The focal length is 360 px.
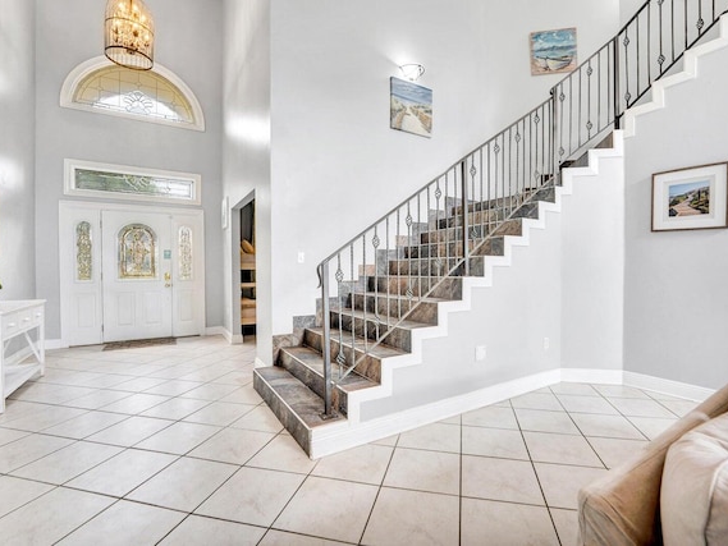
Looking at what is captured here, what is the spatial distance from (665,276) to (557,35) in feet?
12.0

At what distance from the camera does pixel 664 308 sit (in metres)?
3.32

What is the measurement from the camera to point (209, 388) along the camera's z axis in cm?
355

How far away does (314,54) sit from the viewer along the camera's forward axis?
373 centimetres

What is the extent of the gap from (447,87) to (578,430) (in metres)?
4.19

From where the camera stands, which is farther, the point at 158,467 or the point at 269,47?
the point at 269,47

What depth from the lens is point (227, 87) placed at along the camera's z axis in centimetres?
578

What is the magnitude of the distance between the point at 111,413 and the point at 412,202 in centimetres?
376

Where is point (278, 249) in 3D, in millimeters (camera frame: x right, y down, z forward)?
(-860, -229, 3558)

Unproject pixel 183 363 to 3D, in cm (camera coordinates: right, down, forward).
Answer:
(-225, 113, 441)

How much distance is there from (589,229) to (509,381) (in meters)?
1.69

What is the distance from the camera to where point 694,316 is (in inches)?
124

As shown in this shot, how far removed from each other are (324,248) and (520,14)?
4.44 m

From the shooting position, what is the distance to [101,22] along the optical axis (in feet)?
18.0

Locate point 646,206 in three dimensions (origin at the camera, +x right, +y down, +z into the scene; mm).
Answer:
(2635, -621, 3424)

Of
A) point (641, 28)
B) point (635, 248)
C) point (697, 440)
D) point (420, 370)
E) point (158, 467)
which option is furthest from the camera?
point (641, 28)

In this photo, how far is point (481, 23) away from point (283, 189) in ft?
12.9

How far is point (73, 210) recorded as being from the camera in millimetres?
5318

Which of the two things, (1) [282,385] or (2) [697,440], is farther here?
(1) [282,385]

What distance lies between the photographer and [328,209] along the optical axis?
3.82 metres

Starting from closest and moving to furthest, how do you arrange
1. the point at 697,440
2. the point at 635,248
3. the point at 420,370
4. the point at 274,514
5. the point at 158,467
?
the point at 697,440 → the point at 274,514 → the point at 158,467 → the point at 420,370 → the point at 635,248

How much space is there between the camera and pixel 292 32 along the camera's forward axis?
3605mm

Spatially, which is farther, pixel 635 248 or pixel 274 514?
pixel 635 248
